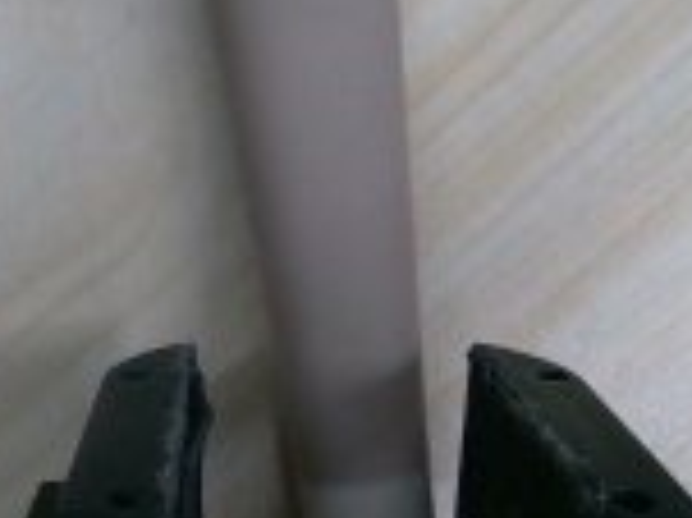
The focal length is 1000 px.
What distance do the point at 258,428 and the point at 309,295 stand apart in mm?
37

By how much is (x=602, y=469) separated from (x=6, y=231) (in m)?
0.07

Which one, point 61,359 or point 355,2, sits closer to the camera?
point 355,2

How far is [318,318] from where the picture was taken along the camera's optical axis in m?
0.09

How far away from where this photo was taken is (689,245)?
5.07 inches

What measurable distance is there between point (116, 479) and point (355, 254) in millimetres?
29

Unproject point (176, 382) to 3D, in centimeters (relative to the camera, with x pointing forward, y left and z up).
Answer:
(9.0, 1.6, -1.1)

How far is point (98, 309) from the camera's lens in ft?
0.39

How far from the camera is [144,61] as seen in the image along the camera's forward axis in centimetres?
12.0

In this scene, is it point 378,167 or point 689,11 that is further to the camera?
point 689,11

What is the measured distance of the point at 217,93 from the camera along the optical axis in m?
0.12

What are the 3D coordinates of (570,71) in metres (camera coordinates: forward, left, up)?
(0.127, -0.027, 0.022)

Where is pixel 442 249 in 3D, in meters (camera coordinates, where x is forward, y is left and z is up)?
(0.124, -0.011, 0.001)

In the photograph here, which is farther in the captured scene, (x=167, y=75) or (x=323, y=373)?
(x=167, y=75)

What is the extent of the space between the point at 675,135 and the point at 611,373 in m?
0.03

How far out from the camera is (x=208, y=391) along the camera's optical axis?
0.12 metres

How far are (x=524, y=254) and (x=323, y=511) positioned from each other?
4.9 cm

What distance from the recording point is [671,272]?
0.421 ft

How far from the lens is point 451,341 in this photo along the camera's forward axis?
4.89 inches

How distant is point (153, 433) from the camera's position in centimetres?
8.1

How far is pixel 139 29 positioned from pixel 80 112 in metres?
0.01
